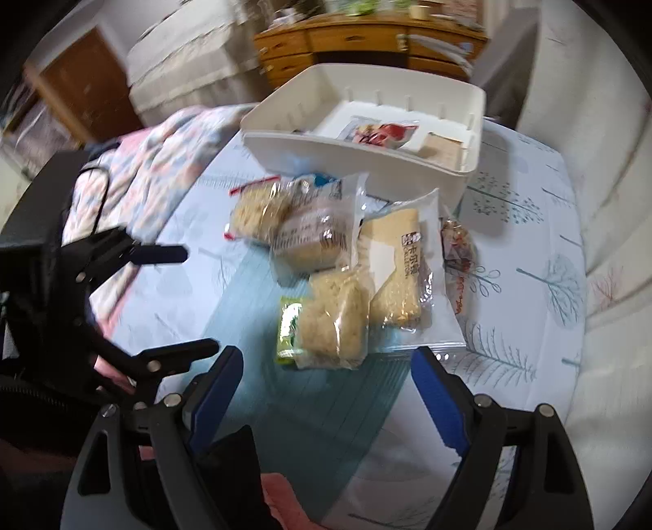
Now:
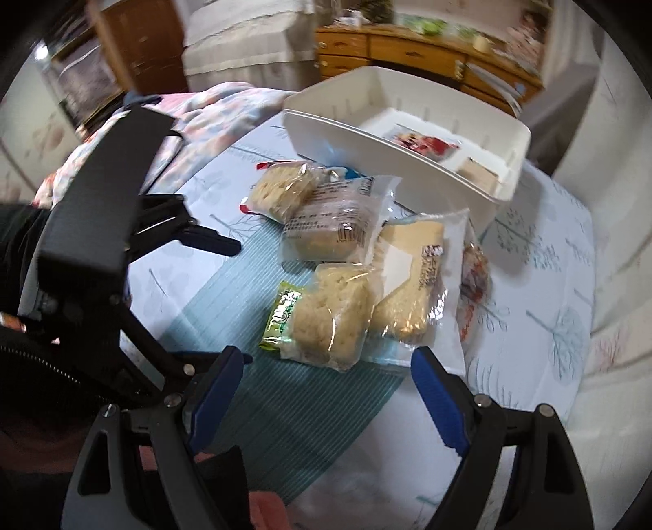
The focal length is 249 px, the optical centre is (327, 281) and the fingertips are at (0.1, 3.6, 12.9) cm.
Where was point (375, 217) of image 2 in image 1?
[351, 219]
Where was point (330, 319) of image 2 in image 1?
[332, 325]
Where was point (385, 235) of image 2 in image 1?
[364, 232]
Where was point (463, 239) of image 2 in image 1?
[438, 219]
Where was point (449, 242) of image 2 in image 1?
[426, 224]
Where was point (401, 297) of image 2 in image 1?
[392, 288]
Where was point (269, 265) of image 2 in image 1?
[266, 284]
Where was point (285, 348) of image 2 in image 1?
[299, 359]
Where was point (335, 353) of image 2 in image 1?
[344, 354]
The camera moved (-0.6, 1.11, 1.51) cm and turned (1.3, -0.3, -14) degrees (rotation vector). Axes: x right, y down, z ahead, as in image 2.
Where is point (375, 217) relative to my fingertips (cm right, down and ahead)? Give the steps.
Same point in image 1: (351, 219)
Lens distortion: small
Without the rotation = (351, 219) rotated by (-1.3, 0.3, 14) degrees = (366, 233)
Disparity in y = 233 − 217 = 16 px
Pixels from centre = 233 − 281 = -48 px
Depth = (focal length × move down − pixels from centre × move ahead) ÷ disparity = (249 × 1.11 − (-48) × 1.51) ÷ 16 = (276.39 − (-72.48)) ÷ 16 = 348.87 ÷ 16 = 21.8 cm
Right of the camera ≈ 4.4 cm
Down from the camera ≈ -5.7 cm
Offset = (right, down, depth) − fingertips = (4.4, -5.7, 21.8) − (0.1, 3.6, 12.9) = (4.3, -9.3, 8.9) cm
Would the fingertips close on that exact spot? no
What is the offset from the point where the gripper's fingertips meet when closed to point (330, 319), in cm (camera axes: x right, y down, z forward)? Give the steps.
Same point in image 1: (332, 325)
Lens distortion: small
Without the rotation = (332, 325) rotated by (-1.3, 0.3, 14) degrees = (322, 331)
Disparity in y = 331 − 319 = 12 px
Pixels from centre = 331 − 281 = 50 px
Depth = (focal length × move down − pixels from centre × move ahead) ÷ disparity = (249 × 1.11 − 50 × 1.51) ÷ 12 = (276.39 − 75.5) ÷ 12 = 200.89 ÷ 12 = 16.7 cm
Right of the camera = (x − centre x) × depth ÷ focal length = (330 − 327) × 16.7 ÷ 249 = 0.2 cm
Down from the camera = (y − centre y) × depth ÷ focal length = (319 − 281) × 16.7 ÷ 249 = 2.5 cm
Offset = (right, down, depth) − fingertips = (0.2, 2.5, 16.7) − (0.1, 3.6, 12.9) = (0.1, -1.1, 3.8) cm
Would the fingertips close on that exact spot? no
